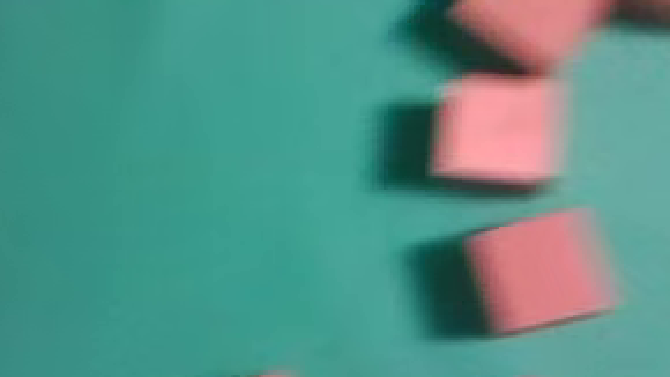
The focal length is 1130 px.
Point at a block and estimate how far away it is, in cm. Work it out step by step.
Position in the image: (541, 269)
Edges: (528, 221), (556, 321)
Apparent size = √((556 − 528)² + (321 − 221)²) = 104 px
Real size ≈ 3.1 cm
Distance = focal length × real size / apparent size = 1130 × 3.1 / 104 = 33.7 cm
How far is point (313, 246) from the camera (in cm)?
37.7
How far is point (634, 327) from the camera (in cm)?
34.7
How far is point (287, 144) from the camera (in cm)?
38.5
